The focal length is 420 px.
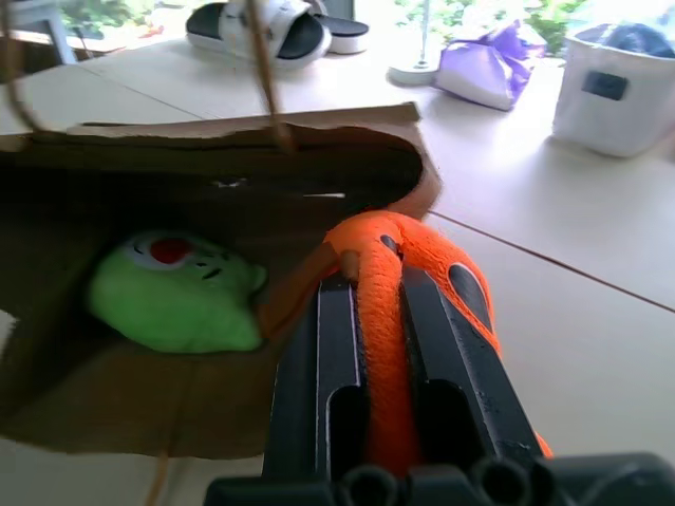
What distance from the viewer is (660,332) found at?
0.247m

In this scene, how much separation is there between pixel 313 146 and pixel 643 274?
0.259 metres

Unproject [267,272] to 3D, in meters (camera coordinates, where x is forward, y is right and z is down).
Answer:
(0.247, -0.041, 0.011)

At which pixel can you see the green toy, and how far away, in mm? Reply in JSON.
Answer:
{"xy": [172, 292], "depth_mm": 207}

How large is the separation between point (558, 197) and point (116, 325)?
340 mm

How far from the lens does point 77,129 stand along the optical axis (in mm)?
162

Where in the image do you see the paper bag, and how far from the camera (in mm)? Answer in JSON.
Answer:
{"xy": [63, 400], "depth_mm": 188}

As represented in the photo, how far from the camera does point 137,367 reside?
20.7cm

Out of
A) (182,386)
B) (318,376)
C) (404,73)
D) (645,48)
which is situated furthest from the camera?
(404,73)

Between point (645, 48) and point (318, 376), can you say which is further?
point (645, 48)

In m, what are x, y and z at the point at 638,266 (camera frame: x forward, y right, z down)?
(0.287, 0.208, 0.009)

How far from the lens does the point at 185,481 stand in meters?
0.180

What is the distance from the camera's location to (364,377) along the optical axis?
0.064m

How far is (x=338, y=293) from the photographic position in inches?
3.11

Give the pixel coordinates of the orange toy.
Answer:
(422, 265)

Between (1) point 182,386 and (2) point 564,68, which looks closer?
(1) point 182,386

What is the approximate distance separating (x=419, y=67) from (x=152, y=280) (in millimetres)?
452

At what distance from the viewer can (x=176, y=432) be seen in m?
0.184

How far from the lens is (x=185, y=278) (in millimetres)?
214

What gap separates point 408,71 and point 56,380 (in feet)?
1.610
